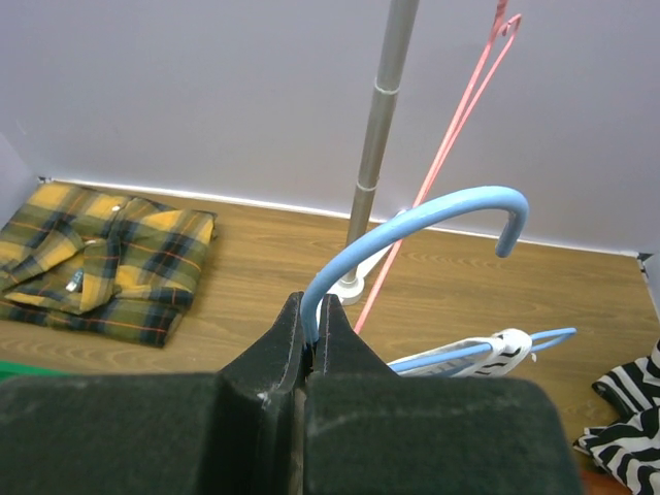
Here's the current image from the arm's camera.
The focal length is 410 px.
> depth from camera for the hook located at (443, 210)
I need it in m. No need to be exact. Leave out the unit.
0.08
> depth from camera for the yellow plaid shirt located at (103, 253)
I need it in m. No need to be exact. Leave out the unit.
0.63
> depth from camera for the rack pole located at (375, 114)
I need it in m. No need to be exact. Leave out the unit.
0.37
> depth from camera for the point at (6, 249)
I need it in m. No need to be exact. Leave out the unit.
0.63
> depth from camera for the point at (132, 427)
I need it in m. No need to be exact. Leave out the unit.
0.03
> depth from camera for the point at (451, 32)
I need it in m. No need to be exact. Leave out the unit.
0.47
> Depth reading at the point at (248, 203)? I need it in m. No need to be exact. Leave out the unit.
0.76
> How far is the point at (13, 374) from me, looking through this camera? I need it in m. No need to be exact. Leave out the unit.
0.51
